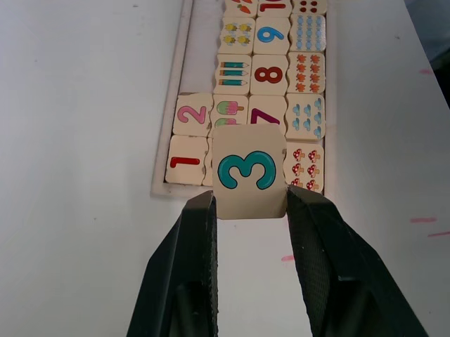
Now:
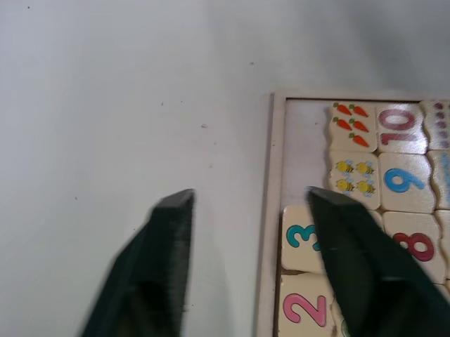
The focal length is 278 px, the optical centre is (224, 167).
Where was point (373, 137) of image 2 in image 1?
[254, 7]
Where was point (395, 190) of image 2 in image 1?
[263, 41]
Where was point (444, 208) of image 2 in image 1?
[294, 51]
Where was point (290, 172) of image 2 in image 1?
[192, 32]
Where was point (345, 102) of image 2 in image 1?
out of view
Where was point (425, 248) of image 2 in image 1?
[276, 75]
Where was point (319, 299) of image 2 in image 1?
[202, 108]
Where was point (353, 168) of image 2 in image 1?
[237, 28]
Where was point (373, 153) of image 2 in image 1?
[252, 17]
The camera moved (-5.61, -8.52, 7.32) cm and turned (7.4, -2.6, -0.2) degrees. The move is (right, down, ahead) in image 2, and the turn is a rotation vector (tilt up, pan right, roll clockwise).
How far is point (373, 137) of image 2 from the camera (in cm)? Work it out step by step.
Same point in image 1: (254, 7)
Lens distortion: small
With the camera's turn undone = (254, 7) rotated by (-7.4, 2.6, 0.2) degrees = (265, 51)
Parallax in x = 265 − 373 = -108 px
Pixels from centre = 265 − 224 = 41 px
Depth = (focal length × move right − pixels from centre × move ahead) / parallax = (278 × (-5.61) − 41 × 7.32) / (-108) = (-1559.58 − 300.12) / (-108) = -1859.7 / (-108) = 17.2 cm
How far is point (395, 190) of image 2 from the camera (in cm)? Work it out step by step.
Same point in image 1: (263, 41)
Lens distortion: small
With the camera's turn undone = (263, 41) rotated by (-7.4, 2.6, 0.2) degrees = (274, 82)
Parallax in x = 274 − 395 = -121 px
Pixels from centre = 274 − 224 = 50 px
Depth = (focal length × move right − pixels from centre × move ahead) / parallax = (278 × (-5.61) − 50 × 7.32) / (-121) = (-1559.58 − 366) / (-121) = -1925.58 / (-121) = 15.9 cm
